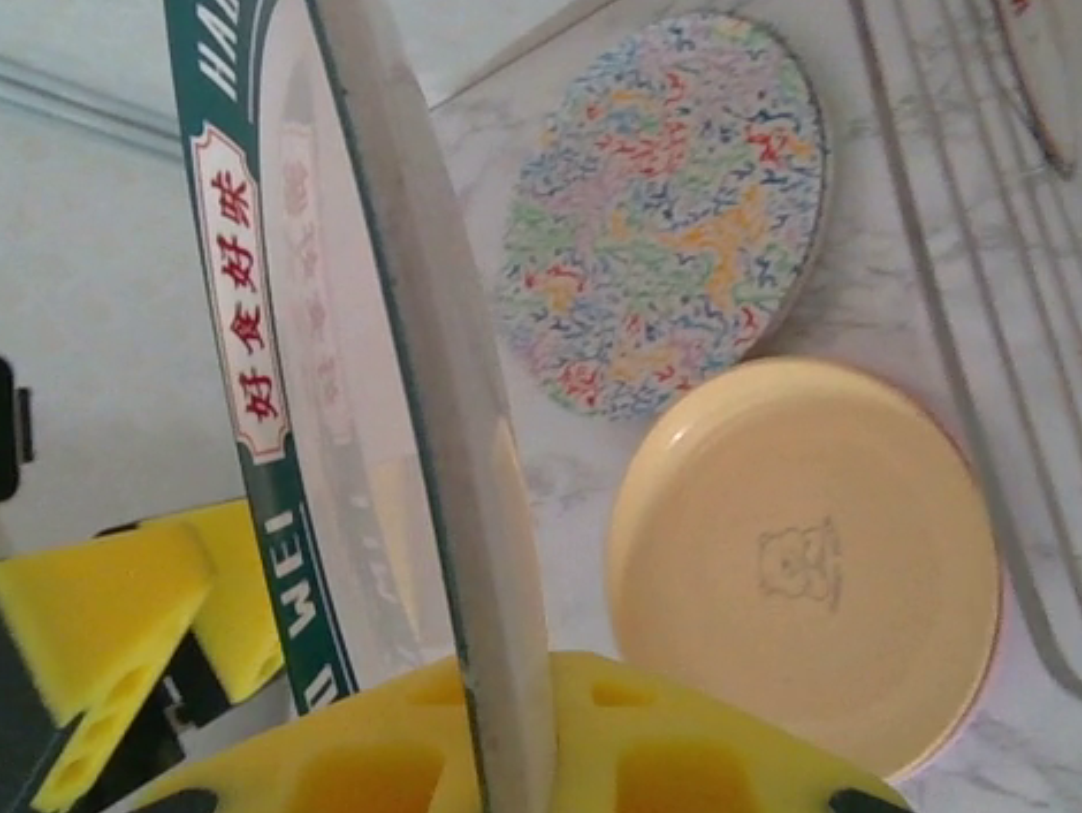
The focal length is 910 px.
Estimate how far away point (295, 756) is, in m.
0.069
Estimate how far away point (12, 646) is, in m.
0.172
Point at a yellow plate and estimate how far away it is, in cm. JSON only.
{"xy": [809, 558], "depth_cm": 44.0}
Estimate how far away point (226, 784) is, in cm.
6.4
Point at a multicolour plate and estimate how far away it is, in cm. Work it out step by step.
Location: (659, 247)
Endpoints: (564, 406), (763, 29)
Apparent size = √((763 - 564)² + (406 - 29)²) = 426 px
Actual size ≈ 25.0 cm
Distance from the camera = focal length · actual size / apparent size = 910 · 25.0 / 426 = 53.4 cm
